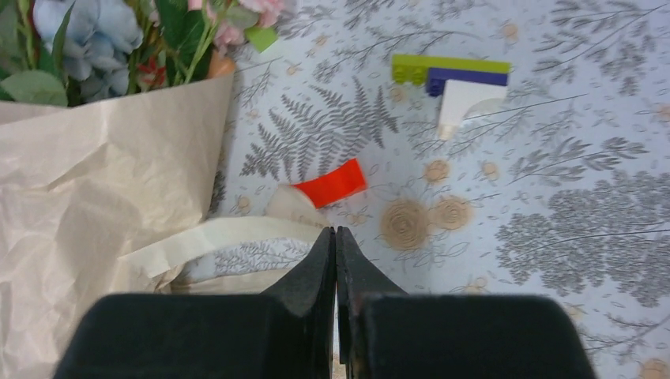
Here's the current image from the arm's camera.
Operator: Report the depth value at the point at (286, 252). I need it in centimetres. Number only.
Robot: 31.5
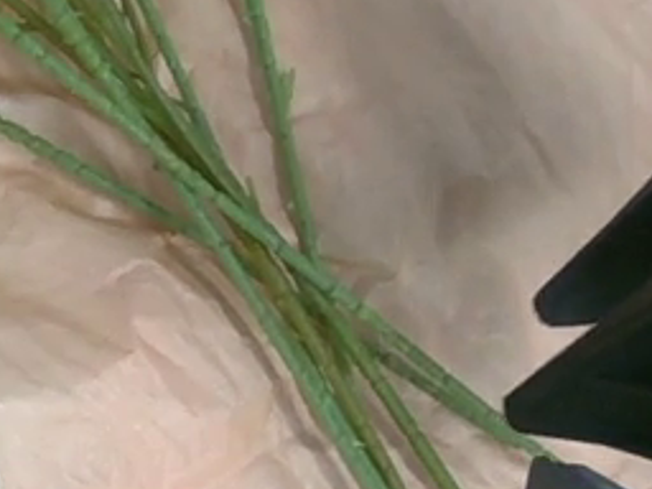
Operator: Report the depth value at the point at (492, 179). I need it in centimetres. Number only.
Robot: 41.6
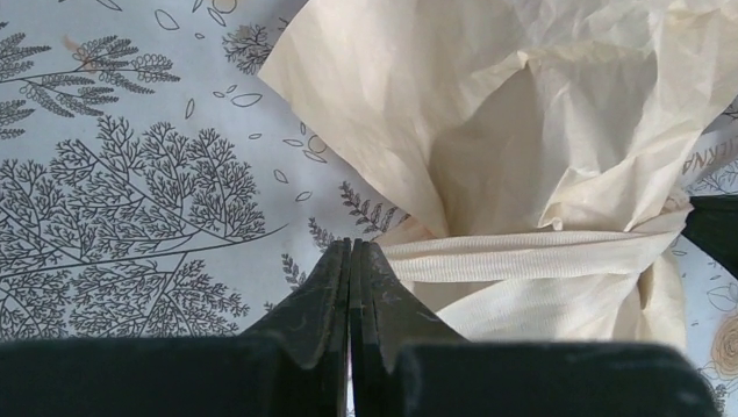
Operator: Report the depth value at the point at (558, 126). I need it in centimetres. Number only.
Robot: 13.8
